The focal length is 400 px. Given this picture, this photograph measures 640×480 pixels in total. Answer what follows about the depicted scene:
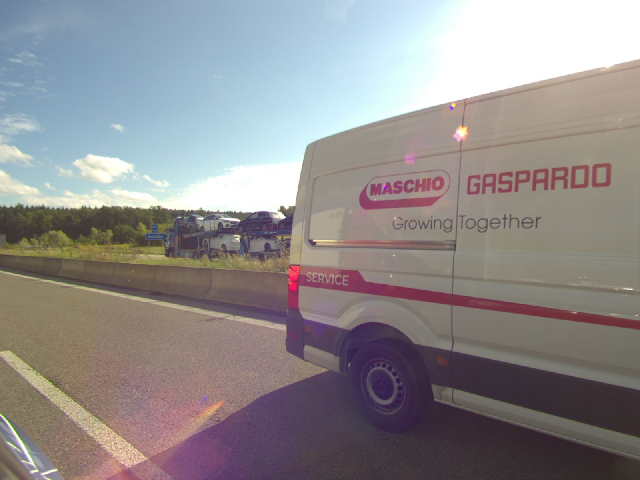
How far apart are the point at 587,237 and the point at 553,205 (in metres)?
0.26

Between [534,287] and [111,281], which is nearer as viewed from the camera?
[534,287]

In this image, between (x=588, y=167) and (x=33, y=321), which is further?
(x=33, y=321)

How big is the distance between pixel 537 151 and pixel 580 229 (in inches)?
21.3

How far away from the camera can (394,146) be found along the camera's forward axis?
324 centimetres

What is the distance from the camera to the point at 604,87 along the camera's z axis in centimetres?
230

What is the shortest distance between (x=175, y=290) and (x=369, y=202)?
34.3ft

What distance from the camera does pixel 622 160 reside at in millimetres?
2161

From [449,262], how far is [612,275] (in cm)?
95

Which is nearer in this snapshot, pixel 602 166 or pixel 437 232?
pixel 602 166

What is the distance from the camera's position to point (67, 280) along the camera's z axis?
62.5 ft

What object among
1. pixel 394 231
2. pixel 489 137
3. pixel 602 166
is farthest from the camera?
pixel 394 231

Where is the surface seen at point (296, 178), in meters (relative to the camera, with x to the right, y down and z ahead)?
(-0.24, -0.60, 4.02)

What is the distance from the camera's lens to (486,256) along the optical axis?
2.64 meters

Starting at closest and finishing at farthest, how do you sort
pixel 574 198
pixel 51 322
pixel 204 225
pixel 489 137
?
pixel 574 198
pixel 489 137
pixel 51 322
pixel 204 225

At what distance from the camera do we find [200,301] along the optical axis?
1115 centimetres

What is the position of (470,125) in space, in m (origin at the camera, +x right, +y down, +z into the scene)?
(1.08, -0.80, 2.83)

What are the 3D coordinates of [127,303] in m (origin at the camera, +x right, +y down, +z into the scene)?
(-5.10, 1.65, 10.80)

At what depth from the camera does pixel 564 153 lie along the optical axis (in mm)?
2390

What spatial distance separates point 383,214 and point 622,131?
64.6 inches

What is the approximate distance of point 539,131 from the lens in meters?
2.49

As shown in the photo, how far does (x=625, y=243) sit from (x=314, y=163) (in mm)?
2558

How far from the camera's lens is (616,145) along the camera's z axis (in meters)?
2.21
